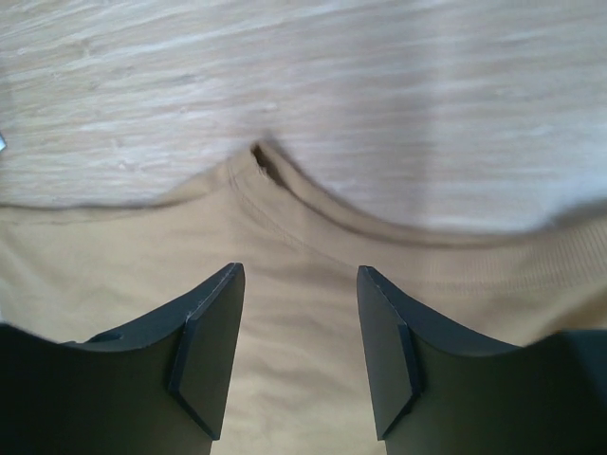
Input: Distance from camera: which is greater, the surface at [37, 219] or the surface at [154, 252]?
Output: The surface at [37, 219]
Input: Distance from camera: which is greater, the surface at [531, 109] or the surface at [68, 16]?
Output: The surface at [68, 16]
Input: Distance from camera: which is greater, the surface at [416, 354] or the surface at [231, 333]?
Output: The surface at [231, 333]
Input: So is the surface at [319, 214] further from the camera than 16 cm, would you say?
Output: Yes
